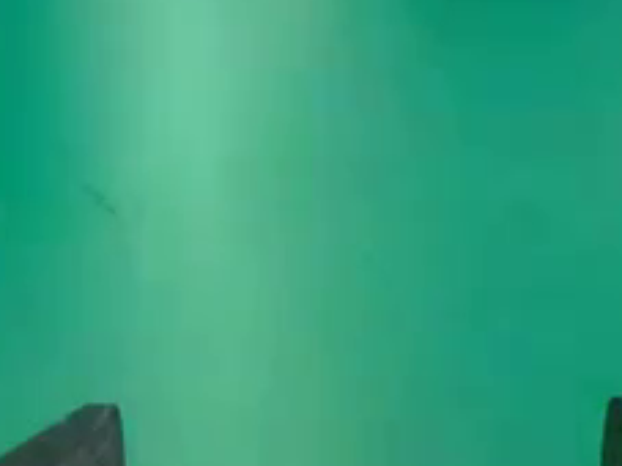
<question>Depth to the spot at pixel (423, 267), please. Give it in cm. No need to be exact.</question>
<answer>Approx. 22 cm.</answer>
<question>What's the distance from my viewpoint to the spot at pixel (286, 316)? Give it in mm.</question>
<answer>Approx. 206 mm.</answer>
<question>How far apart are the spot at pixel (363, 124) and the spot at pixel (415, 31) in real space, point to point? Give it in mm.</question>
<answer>Approx. 48 mm.</answer>
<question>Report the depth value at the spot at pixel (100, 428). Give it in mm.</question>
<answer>Approx. 96 mm.</answer>
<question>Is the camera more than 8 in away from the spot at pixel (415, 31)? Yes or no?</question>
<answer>Yes.</answer>
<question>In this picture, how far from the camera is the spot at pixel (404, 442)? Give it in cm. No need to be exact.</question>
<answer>Approx. 19 cm.</answer>
